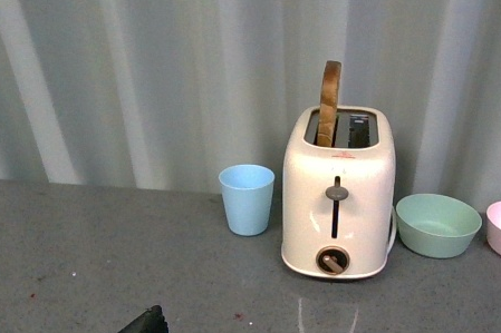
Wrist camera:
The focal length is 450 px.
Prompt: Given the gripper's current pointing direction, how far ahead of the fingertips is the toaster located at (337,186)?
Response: ~35.4 centimeters.

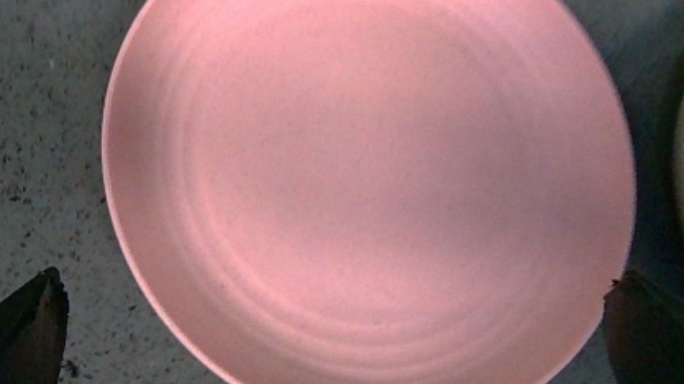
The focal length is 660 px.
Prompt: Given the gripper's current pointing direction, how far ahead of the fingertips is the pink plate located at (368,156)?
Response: ~17.2 centimeters.

